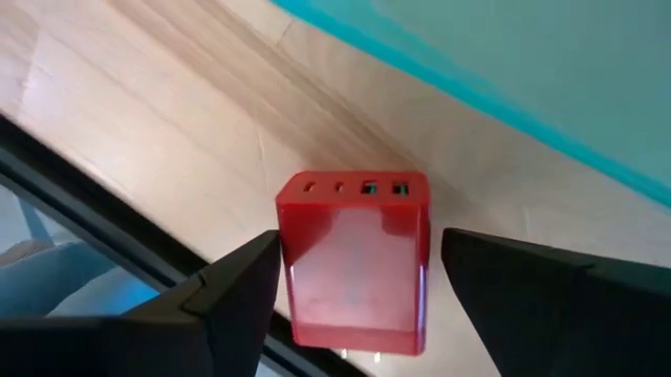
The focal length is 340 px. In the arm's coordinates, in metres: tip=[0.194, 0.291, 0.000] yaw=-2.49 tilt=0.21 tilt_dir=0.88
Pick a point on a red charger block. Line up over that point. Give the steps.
Red charger block: at (354, 257)
Spot straight below the gripper: (367, 245)
Gap right in the picture: about -0.002 m
Gap up in the picture: about 0.002 m
Picture right, in the arm's axes = (cos(yaw), sin(yaw)) = (cos(-2.49), sin(-2.49)) = (-0.795, -0.606)
Picture up, in the arm's axes = (-sin(yaw), cos(yaw)) = (0.606, -0.795)
Move = gap right * picture right + gap up * picture up = -0.002 * (-0.795, -0.606) + 0.002 * (0.606, -0.795) = (0.003, 0.000) m
Target = tip + move = (0.194, 0.291) + (0.003, 0.000) = (0.197, 0.291) m
Distance to move = sqrt(0.003^2 + 0.000^2) = 0.003 m
Lined up before moving (within 0.02 m)? 0.003 < 0.02, so yes
